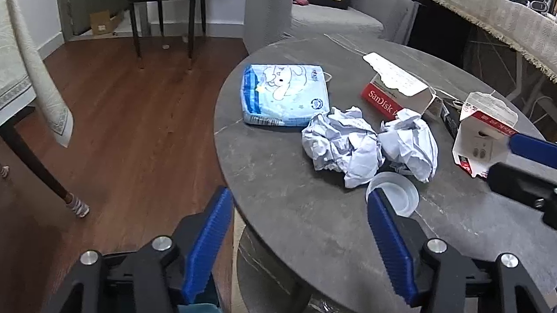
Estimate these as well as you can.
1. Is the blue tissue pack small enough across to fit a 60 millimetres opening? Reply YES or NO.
NO
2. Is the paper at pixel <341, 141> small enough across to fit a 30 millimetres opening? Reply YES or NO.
NO
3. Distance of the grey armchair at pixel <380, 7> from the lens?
1186 millimetres
